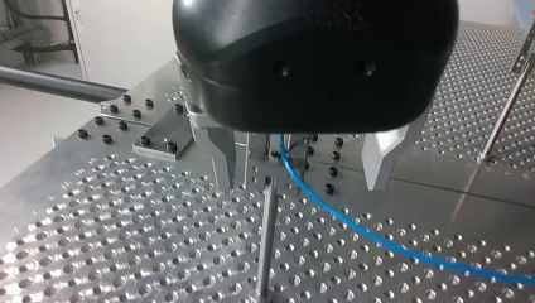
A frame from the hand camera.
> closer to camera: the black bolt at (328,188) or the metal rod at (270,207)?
The metal rod is closest.
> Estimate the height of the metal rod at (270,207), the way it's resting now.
Its top is 10.4 centimeters up.
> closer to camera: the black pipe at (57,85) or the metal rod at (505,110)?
I'd say the metal rod.
